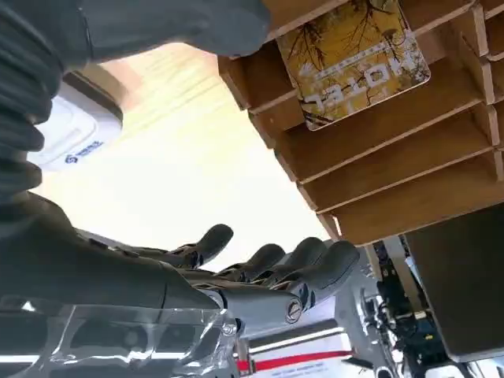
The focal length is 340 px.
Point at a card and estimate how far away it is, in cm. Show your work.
Location: (353, 59)
Edges: (292, 83), (410, 31)
Apparent size = sqrt((410 - 292)^2 + (83 - 31)^2) = 129 px
Real size ≈ 5.5 cm
Depth = focal length * real size / apparent size = 340 * 5.5 / 129 = 14.5 cm
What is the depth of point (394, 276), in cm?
210.6
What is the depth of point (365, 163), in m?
0.208
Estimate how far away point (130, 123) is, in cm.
28.5
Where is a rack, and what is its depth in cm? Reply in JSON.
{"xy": [442, 134], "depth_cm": 19.5}
